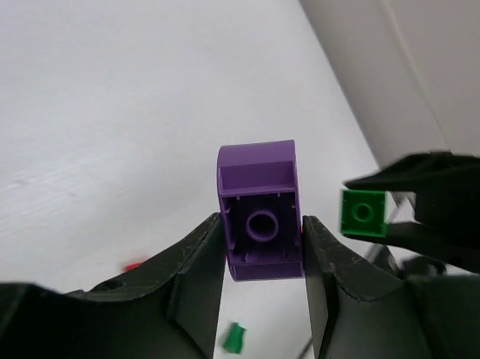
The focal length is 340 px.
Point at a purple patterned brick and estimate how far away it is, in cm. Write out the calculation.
Location: (255, 172)
Opposite edges: (254, 144), (264, 278)
Size in pixels = √((264 - 254)² + (278 - 144)²) = 134 px
Actual size ≈ 5.9 cm
Depth = focal length · actual size / size in pixels = 340 · 5.9 / 134 = 15.0 cm
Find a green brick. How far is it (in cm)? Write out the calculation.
Location: (364, 207)
Opposite edges: (341, 211), (385, 214)
Size in pixels = √((385 - 341)² + (214 - 211)²) = 44 px
Actual size ≈ 3.1 cm
Depth = focal length · actual size / size in pixels = 340 · 3.1 / 44 = 24.0 cm
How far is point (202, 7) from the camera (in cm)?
52.9
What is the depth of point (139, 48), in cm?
42.8
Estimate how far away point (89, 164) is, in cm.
35.0
